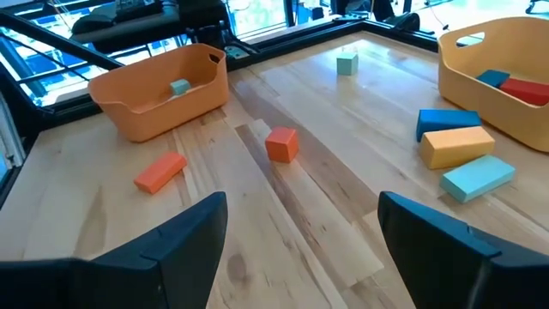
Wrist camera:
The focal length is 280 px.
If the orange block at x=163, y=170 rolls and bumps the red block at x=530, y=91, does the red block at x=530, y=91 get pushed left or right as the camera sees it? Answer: Right.
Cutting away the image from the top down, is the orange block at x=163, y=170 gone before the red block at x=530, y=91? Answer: No.
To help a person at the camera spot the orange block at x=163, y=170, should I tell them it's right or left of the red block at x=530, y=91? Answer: Left.
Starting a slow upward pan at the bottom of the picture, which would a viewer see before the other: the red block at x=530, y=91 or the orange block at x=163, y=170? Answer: The orange block.
